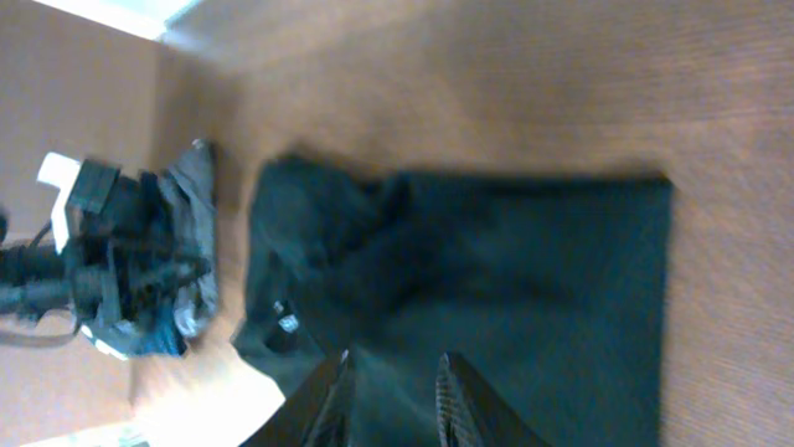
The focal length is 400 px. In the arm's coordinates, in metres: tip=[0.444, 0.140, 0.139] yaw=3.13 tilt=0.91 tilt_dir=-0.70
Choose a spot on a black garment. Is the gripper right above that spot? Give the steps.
Black garment: pixel (417, 266)
Where the gripper would land: (603, 314)
Error right in the picture ~ -0.118 m
Error up in the picture ~ 0.023 m
Picture right, in the arm's axes = (cos(yaw), sin(yaw)) = (cos(3.13), sin(3.13)) = (-1.000, 0.012)
Picture up, in the arm's axes = (-sin(yaw), cos(yaw)) = (-0.012, -1.000)
Move = error right * picture right + error up * picture up = -0.118 * (-1.000, 0.012) + 0.023 * (-0.012, -1.000) = (0.118, -0.024) m
Target = tip + move = (0.444, 0.140) + (0.118, -0.024) = (0.562, 0.116) m
Distance to move = sqrt(0.118**2 + (-0.024)**2) = 0.120 m
Lined up (within 0.02 m)? 0.120 >= 0.02, so no
